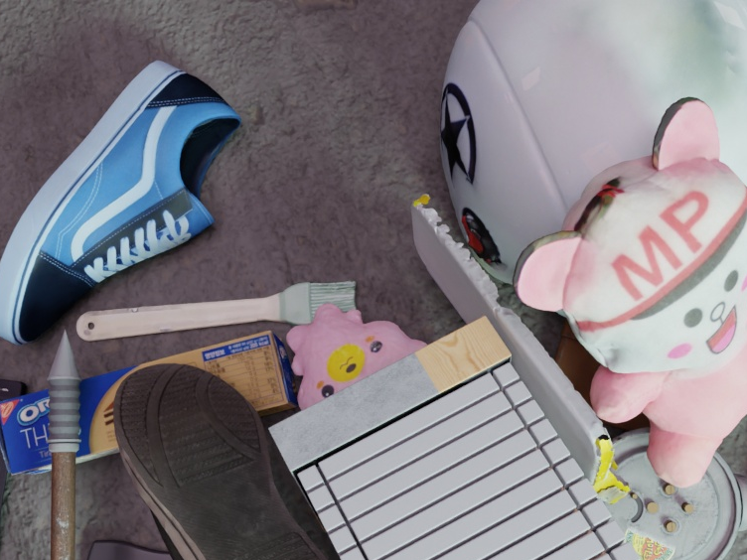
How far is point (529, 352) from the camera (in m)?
0.557
